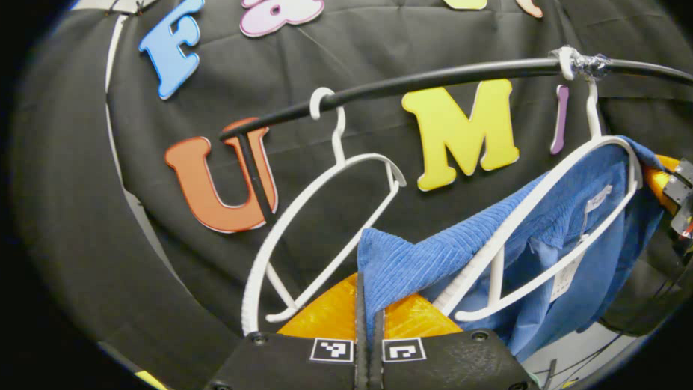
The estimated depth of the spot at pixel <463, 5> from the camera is 407 mm.
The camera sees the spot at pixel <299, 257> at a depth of 619 mm.
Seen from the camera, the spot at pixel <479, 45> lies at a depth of 471 mm.
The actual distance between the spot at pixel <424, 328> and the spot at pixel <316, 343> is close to 46 mm.
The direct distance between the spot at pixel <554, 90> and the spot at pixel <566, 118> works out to 133 mm.
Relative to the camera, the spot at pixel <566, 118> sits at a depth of 548 mm.
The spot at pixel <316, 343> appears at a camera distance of 72 mm.
